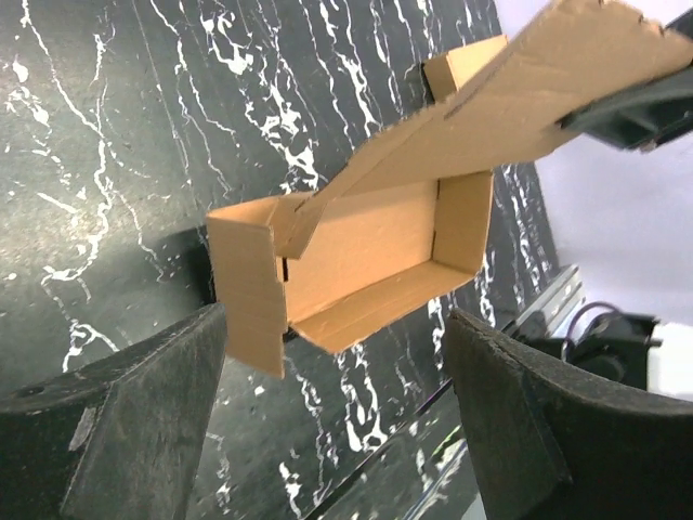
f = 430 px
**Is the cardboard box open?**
Yes, it's open.

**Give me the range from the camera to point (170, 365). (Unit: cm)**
10.1 centimeters

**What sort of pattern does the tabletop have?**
White marble-like veins on black

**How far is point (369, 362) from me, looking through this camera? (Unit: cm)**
35.4 centimeters

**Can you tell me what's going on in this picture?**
An open, empty cardboard box sits on a dark tabletop between black gripper fingers, while another black gripper at the upper right is by its raised flap.

